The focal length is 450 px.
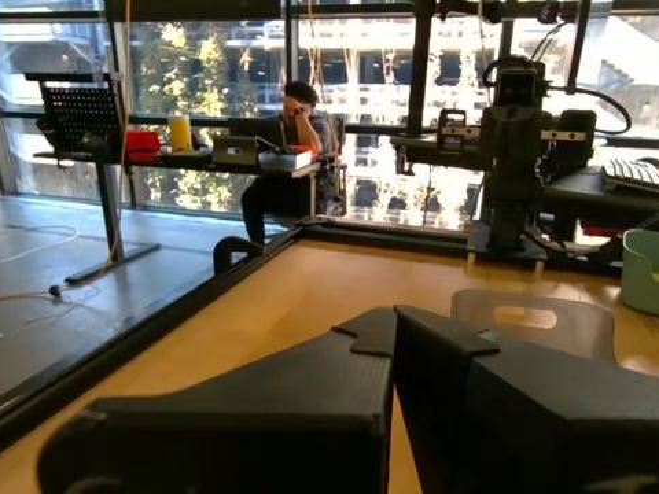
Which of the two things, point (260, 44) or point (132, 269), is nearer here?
point (132, 269)

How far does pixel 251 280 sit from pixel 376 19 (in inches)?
121.74

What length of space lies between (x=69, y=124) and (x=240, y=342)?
2.23m

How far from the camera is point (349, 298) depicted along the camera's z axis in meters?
0.59

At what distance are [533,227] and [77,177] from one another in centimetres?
434.5

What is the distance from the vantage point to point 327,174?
2.49 m

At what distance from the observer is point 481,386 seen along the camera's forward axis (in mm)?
70

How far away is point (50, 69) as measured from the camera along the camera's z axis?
3956mm

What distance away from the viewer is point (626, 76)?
110.03 inches

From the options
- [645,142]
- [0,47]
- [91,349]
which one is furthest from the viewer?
[0,47]

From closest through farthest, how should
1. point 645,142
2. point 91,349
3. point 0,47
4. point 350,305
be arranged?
point 91,349 < point 350,305 < point 645,142 < point 0,47

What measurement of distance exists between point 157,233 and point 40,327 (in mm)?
1413

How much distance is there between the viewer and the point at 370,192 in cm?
337.6

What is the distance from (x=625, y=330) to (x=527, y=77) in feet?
1.10

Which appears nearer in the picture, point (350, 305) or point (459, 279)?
point (350, 305)

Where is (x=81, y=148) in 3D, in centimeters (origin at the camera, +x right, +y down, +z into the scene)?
(-123.4, -49.0, 227.5)

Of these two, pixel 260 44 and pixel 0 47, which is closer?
pixel 260 44

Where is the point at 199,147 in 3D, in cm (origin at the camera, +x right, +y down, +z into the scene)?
(-73.8, -56.9, 258.6)

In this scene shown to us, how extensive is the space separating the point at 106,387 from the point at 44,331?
7.066ft

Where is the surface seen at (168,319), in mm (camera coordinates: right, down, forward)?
(-180, 81, 506)

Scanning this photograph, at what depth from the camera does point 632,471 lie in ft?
0.16

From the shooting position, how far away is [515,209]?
70.2cm

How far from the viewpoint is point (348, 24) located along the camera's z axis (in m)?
3.25
